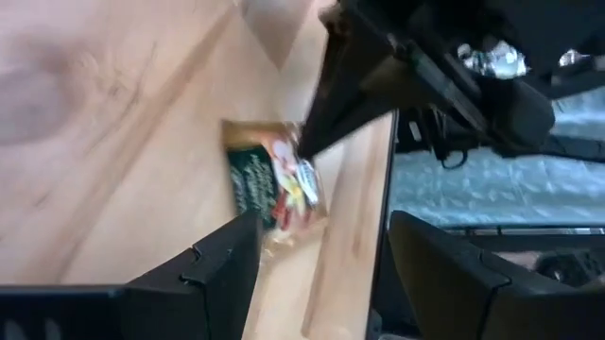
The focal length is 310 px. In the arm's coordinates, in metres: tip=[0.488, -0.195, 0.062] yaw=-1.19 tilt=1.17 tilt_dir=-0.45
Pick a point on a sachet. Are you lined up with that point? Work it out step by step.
Sachet: at (274, 184)
Going straight down, the gripper lands at: (233, 234)
Error right in the picture ≈ 0.018 m
Error up in the picture ≈ 0.026 m
Picture right, in the arm's axes = (cos(yaw), sin(yaw)) = (cos(-1.19), sin(-1.19)) = (0.372, -0.928)
Picture up, in the arm's axes = (-sin(yaw), cos(yaw)) = (0.928, 0.372)
Move = error right * picture right + error up * picture up = 0.018 * (0.372, -0.928) + 0.026 * (0.928, 0.372) = (0.031, -0.007) m
New position = tip + move = (0.488, -0.195) + (0.031, -0.007) = (0.519, -0.202) m
Distance to move = sqrt(0.031^2 + (-0.007)^2) = 0.032 m
Lined up (within 0.02 m)? 0.032 >= 0.02, so no
